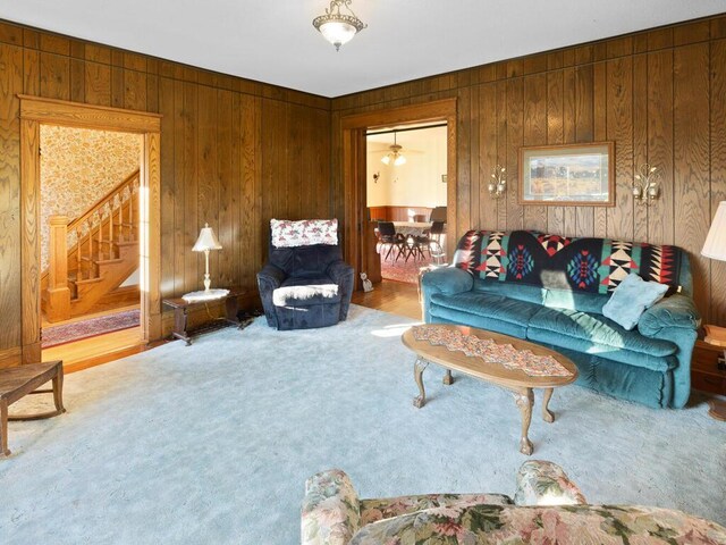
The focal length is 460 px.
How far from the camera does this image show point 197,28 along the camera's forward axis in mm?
3617

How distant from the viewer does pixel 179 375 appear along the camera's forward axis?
348 cm

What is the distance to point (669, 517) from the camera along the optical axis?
2.13ft

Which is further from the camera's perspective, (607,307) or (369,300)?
(369,300)

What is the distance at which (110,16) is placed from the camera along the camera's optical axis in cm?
338

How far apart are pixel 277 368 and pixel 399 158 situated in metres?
8.09

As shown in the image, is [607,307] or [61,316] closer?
[607,307]

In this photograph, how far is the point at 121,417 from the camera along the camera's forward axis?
110 inches

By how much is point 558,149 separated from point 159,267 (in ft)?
12.9

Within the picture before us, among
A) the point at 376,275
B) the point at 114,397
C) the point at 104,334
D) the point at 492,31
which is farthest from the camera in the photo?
the point at 376,275

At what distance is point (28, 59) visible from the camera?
11.7ft

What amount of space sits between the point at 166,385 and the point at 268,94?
11.6 ft

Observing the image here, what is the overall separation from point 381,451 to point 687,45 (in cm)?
373

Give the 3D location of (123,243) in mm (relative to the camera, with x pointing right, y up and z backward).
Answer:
(-3130, 377, -5945)

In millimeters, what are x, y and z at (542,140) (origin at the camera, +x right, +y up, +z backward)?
(1687, 1240, -4277)

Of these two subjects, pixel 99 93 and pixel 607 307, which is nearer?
pixel 607 307

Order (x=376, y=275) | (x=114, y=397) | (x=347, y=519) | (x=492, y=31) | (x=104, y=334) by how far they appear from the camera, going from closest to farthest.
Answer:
(x=347, y=519) → (x=114, y=397) → (x=492, y=31) → (x=104, y=334) → (x=376, y=275)

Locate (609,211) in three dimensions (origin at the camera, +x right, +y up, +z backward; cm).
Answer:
(213, 52, -394)

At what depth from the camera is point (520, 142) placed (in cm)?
443

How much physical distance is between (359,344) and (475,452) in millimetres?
1924

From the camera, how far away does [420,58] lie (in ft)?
14.4

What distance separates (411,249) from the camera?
9477 mm

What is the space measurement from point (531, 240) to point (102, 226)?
17.4 ft
